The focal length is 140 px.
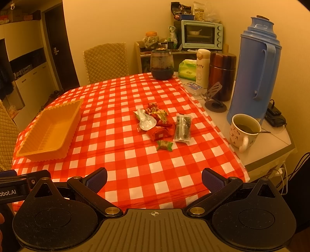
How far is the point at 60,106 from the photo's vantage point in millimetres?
503

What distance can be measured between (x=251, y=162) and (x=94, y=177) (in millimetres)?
378

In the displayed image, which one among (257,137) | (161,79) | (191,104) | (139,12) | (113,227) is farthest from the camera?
(139,12)

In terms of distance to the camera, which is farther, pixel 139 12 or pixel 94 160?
pixel 139 12

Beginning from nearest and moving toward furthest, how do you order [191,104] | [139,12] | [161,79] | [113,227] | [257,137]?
[113,227] < [257,137] < [191,104] < [161,79] < [139,12]

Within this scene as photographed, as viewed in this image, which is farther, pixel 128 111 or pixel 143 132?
pixel 128 111

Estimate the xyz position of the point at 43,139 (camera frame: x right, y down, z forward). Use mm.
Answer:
(-438, 22, 449)

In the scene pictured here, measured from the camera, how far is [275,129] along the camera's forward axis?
396mm

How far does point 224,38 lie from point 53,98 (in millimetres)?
3229

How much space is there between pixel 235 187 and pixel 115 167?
0.31 m

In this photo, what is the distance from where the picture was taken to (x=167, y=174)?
0.32 m

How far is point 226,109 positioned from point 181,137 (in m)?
0.26

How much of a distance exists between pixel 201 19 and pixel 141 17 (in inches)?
24.74

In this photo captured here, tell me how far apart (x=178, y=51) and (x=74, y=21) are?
1.20 meters

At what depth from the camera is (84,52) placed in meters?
1.12

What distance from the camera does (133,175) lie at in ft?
1.07

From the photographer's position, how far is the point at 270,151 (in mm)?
333

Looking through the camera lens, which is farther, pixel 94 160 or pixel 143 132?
pixel 143 132

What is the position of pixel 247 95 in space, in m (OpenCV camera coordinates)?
(0.264, -0.109, 0.339)

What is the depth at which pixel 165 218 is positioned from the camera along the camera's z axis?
53 mm

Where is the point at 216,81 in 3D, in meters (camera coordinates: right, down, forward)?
(0.252, -0.214, 0.522)

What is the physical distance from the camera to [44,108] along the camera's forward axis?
2.21m

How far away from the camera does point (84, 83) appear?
1.54 meters
